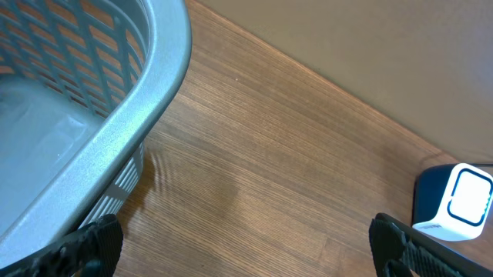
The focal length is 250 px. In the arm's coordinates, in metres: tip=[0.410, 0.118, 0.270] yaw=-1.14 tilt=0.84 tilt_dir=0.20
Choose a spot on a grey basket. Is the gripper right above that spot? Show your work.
Grey basket: pixel (95, 53)
Where the gripper would land: (195, 229)
Error right in the picture ≈ -0.111 m
Error up in the picture ≈ 0.144 m
Picture right, in the arm's axes = (cos(yaw), sin(yaw)) = (cos(-1.14), sin(-1.14)) = (0.418, -0.909)
Picture up, in the arm's axes = (-sin(yaw), cos(yaw)) = (0.909, 0.418)
Move = error right × picture right + error up × picture up = -0.111 × (0.418, -0.909) + 0.144 × (0.909, 0.418) = (0.084, 0.161) m
New position = tip + move = (0.410, 0.118) + (0.084, 0.161) = (0.494, 0.279) m
Length of the move = √(0.084² + 0.161²) = 0.182 m
Lined up (within 0.02 m)? 0.182 ≥ 0.02, so no
